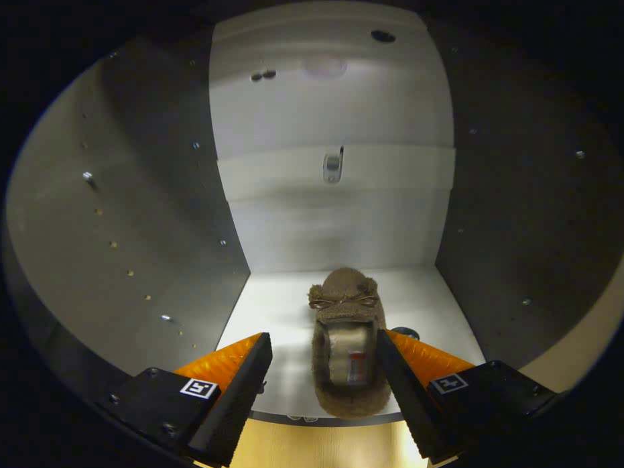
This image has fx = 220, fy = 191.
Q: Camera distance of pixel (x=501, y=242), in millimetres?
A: Estimated at 167mm.
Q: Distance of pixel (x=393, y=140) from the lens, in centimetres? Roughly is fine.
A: The camera is 25cm from pixel (x=393, y=140).
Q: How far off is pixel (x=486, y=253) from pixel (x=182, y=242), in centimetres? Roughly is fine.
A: It comes to 35cm.
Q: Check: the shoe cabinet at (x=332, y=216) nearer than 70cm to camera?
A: yes
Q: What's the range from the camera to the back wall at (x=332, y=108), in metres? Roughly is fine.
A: Approximately 0.24m.
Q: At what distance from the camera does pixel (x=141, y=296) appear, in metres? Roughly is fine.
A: It's 0.14m away.
